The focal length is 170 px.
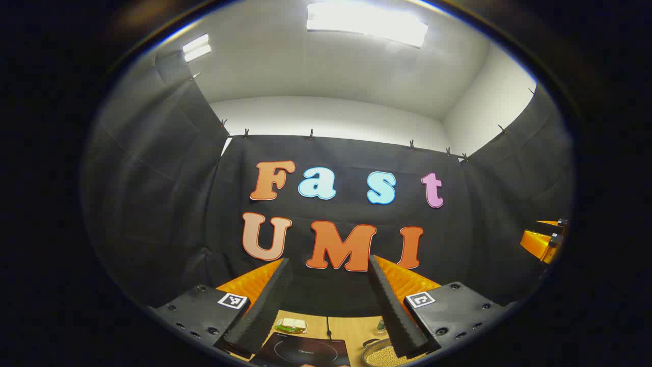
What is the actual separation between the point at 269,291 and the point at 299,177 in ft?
3.09

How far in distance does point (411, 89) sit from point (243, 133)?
8.237 ft

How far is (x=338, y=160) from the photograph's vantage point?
3.456 feet

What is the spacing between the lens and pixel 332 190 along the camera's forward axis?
3.141ft

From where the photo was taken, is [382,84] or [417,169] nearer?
[417,169]

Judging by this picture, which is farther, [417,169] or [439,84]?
[439,84]

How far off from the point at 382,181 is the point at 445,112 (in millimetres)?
2580

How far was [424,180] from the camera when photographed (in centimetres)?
95.7

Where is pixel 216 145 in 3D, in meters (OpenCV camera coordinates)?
(-0.830, -0.346, 1.018)

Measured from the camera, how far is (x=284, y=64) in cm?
173.0

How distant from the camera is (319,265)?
787 mm

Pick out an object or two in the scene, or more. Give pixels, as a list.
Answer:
- black induction cooktop (305, 351)
- pot (383, 355)

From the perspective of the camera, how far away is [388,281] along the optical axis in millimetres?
97

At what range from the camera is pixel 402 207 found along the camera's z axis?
2.910ft

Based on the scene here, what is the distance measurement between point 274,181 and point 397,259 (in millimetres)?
911

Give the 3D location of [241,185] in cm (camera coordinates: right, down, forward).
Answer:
(-56.6, 0.4, 100.2)

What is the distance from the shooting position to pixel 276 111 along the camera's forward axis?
2292mm

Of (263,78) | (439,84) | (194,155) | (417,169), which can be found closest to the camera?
(194,155)
